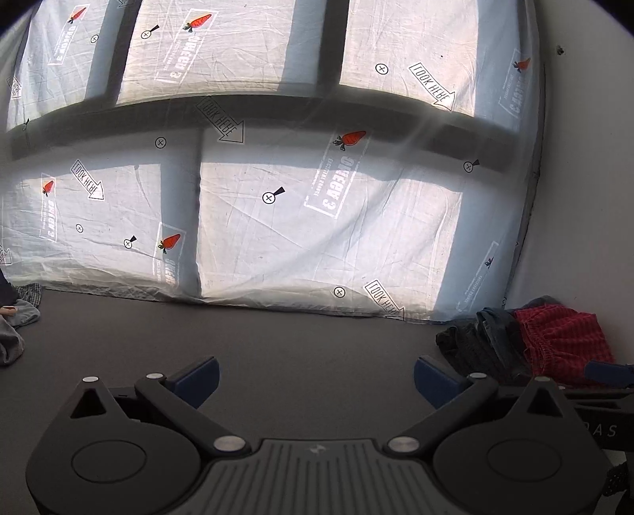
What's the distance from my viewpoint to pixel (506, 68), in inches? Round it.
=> 19 in
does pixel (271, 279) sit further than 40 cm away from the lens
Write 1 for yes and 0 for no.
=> 1
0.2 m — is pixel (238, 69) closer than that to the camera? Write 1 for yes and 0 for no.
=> 0
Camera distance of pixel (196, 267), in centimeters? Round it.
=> 70 cm
